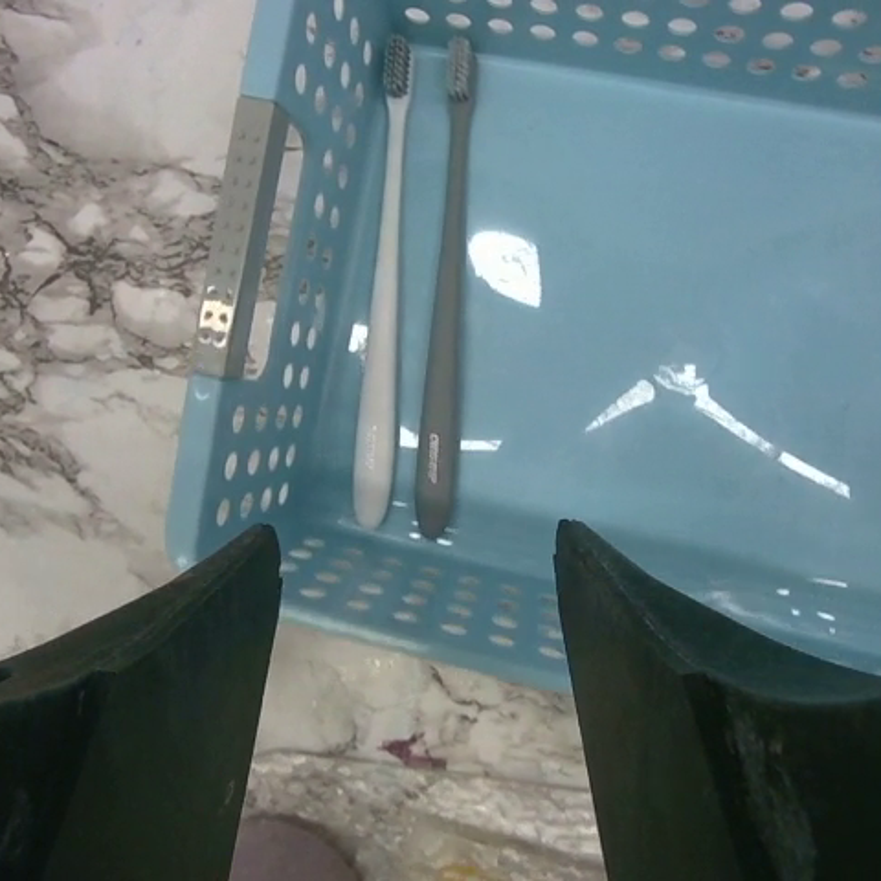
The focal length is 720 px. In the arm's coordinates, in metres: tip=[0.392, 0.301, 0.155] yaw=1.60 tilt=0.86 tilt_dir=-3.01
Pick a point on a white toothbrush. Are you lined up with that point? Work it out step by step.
White toothbrush: pixel (379, 386)
Going straight down, the gripper lands at: (474, 491)
Error right in the picture ≈ -0.035 m
Error up in the picture ≈ 0.042 m
Picture right, in the arm's axes = (cos(yaw), sin(yaw)) = (cos(1.60), sin(1.60)) = (-0.029, 1.000)
Picture up, in the arm's axes = (-sin(yaw), cos(yaw)) = (-1.000, -0.029)
Move = error right * picture right + error up * picture up = -0.035 * (-0.029, 1.000) + 0.042 * (-1.000, -0.029) = (-0.041, -0.036) m
Target = tip + move = (0.392, 0.301) + (-0.041, -0.036) = (0.351, 0.265) m
Length of the move = sqrt((-0.041)^2 + (-0.036)^2) = 0.055 m
Lined up (within 0.02 m)? 0.055 >= 0.02, so no
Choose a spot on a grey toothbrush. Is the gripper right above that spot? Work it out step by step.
Grey toothbrush: pixel (441, 393)
Going straight down, the gripper lands at: (474, 491)
Error right in the picture ≈ -0.011 m
Error up in the picture ≈ 0.038 m
Picture right, in the arm's axes = (cos(yaw), sin(yaw)) = (cos(1.60), sin(1.60)) = (-0.029, 1.000)
Picture up, in the arm's axes = (-sin(yaw), cos(yaw)) = (-1.000, -0.029)
Move = error right * picture right + error up * picture up = -0.011 * (-0.029, 1.000) + 0.038 * (-1.000, -0.029) = (-0.038, -0.012) m
Target = tip + move = (0.392, 0.301) + (-0.038, -0.012) = (0.354, 0.289) m
Length of the move = sqrt((-0.038)^2 + (-0.012)^2) = 0.040 m
Lined up (within 0.02 m)? 0.040 >= 0.02, so no
